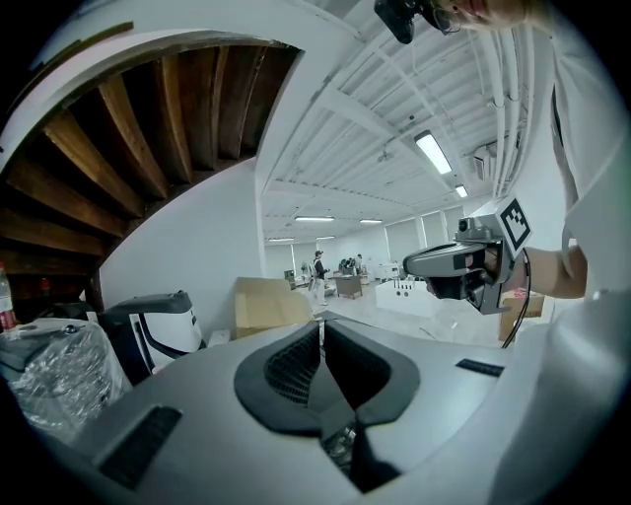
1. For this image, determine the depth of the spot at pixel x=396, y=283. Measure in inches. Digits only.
126.5
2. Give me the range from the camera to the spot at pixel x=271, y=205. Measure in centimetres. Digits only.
323.1
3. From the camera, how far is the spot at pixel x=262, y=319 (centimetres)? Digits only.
87.8
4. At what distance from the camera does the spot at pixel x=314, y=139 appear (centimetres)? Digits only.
150.9
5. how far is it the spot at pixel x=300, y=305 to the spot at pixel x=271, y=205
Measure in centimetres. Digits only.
273.8
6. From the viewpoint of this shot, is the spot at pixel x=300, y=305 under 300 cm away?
Yes.
